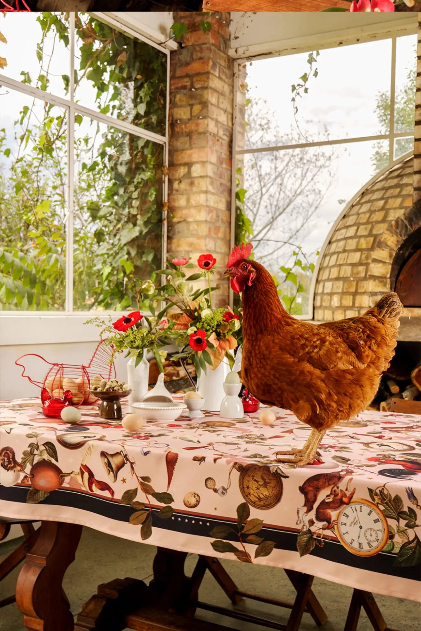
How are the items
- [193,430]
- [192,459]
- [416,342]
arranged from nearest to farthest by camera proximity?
[192,459] → [193,430] → [416,342]

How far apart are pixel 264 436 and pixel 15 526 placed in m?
1.98

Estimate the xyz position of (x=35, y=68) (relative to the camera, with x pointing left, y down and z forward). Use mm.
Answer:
(1084, -1531, 3531)

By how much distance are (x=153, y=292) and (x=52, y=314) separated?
1530 millimetres

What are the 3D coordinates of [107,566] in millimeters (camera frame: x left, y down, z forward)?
(519, 1258, 2861)

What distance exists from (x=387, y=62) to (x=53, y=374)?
3.33 metres

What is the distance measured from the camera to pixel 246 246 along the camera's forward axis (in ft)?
5.22

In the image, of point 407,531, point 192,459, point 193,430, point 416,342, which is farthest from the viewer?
point 416,342

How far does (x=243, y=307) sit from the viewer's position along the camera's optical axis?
155 cm

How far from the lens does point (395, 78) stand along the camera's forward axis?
4270mm

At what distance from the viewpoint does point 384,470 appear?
4.45ft

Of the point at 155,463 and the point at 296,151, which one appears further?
the point at 296,151

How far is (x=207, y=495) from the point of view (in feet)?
4.70

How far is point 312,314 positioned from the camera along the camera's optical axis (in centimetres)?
450

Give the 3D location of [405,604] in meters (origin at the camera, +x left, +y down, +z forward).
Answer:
(-0.86, 1.27, 2.50)

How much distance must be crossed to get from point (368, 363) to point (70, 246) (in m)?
2.70

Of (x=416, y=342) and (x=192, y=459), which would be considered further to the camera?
(x=416, y=342)

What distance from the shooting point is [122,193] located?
170 inches

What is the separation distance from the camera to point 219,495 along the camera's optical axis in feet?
4.65

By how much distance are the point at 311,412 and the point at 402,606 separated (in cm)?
159

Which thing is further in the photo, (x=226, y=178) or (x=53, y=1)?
(x=226, y=178)

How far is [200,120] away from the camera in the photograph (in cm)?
462

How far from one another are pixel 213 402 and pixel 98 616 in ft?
2.68
